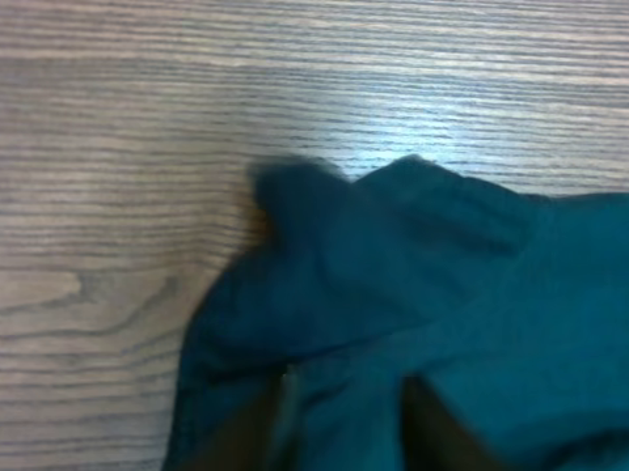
What's the camera's distance to pixel (582, 155) (m)? No need to be exact. 0.19 m
Along the viewing direction, how far away is pixel (189, 37) (m)? No need to be exact. 0.18 m
If you stretched a string from pixel (45, 410) straight to pixel (351, 161), how long would it be (m)? No need to be exact. 0.17 m
